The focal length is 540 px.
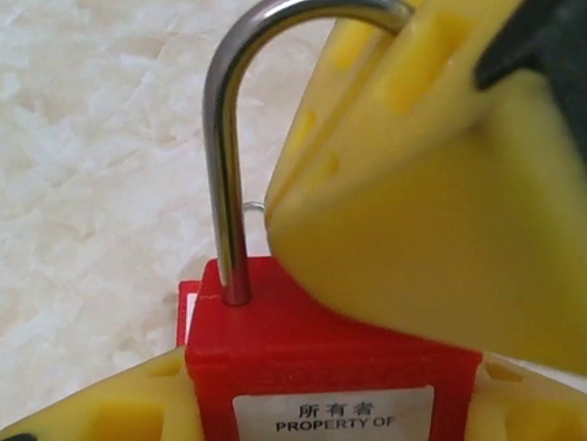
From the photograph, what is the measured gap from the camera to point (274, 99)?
1.342 ft

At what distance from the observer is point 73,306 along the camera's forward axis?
33.8 cm

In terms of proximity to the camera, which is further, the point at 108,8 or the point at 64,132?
the point at 108,8

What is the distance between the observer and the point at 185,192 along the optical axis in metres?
0.373

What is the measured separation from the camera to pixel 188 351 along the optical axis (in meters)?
0.071

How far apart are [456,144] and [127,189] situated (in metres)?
0.356

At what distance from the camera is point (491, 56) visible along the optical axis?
3.7cm

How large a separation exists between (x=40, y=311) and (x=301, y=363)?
308 millimetres

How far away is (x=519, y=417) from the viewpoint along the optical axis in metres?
0.068

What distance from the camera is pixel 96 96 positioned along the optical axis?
39.8 centimetres

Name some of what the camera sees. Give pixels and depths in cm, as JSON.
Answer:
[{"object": "upright red padlock", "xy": [331, 399], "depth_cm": 7.5}]

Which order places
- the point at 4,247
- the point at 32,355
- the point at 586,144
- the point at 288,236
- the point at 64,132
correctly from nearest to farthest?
the point at 586,144
the point at 288,236
the point at 32,355
the point at 4,247
the point at 64,132

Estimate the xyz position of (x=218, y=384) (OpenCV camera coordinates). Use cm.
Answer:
(-1.0, 2.1, 7.1)

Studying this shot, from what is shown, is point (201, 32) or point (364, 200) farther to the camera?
point (201, 32)

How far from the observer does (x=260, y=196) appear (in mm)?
376

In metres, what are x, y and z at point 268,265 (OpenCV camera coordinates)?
(-0.004, 0.007, 0.084)

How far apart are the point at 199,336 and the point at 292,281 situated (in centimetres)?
1.6
